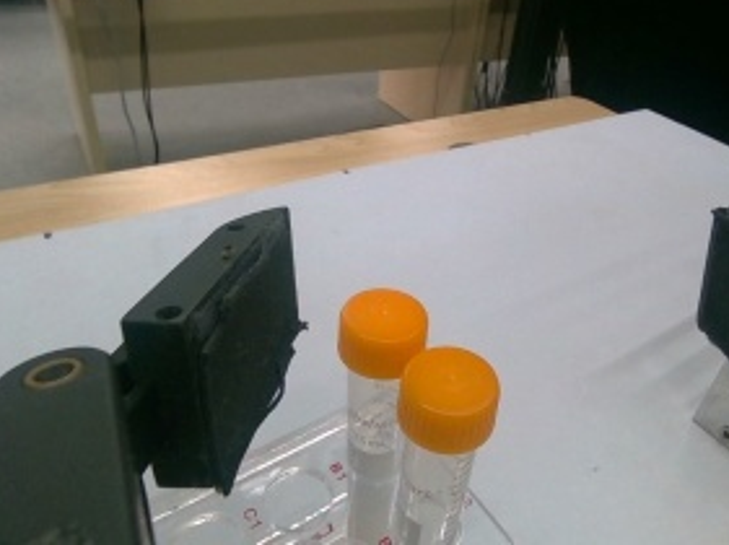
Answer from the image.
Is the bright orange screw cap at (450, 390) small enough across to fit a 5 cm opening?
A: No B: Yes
B: Yes
